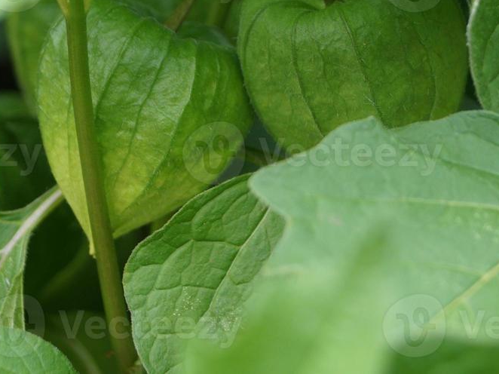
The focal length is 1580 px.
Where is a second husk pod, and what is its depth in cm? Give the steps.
Pixel: (346, 49)
Endpoints: (239, 33), (466, 65)
Size in pixels = √((466 - 239)² + (65 - 33)²) = 229 px
Real size ≈ 4.4 cm
Distance = focal length · real size / size in pixels = 1580 · 4.4 / 229 = 30.4 cm
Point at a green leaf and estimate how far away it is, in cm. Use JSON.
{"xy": [461, 222], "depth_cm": 24.9}
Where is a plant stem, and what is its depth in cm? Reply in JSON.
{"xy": [95, 185], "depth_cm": 28.7}
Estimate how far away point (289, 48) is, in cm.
30.2
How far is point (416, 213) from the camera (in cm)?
24.8
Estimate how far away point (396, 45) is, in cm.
30.1
